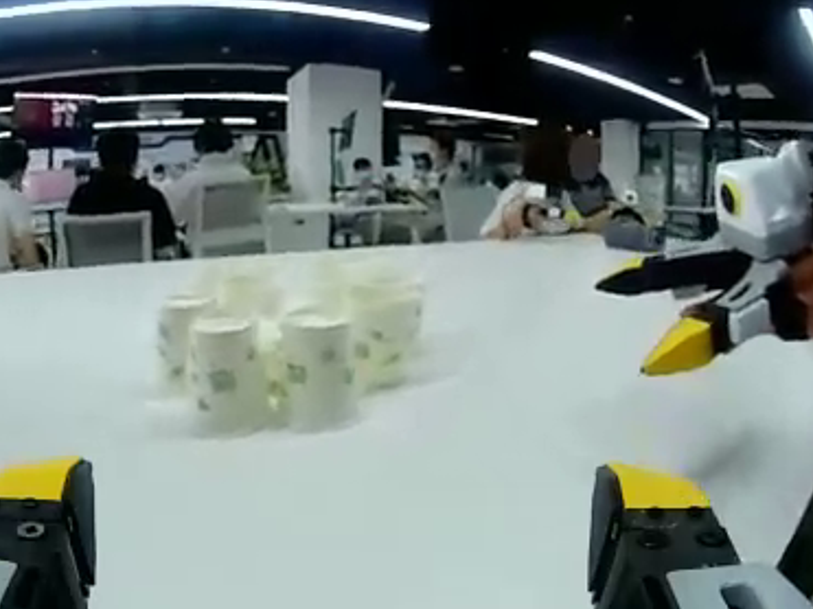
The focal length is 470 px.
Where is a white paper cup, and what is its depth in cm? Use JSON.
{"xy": [318, 391], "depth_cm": 34.0}
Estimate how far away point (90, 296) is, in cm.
74.9
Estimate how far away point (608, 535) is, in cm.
7.7
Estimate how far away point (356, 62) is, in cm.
477.6
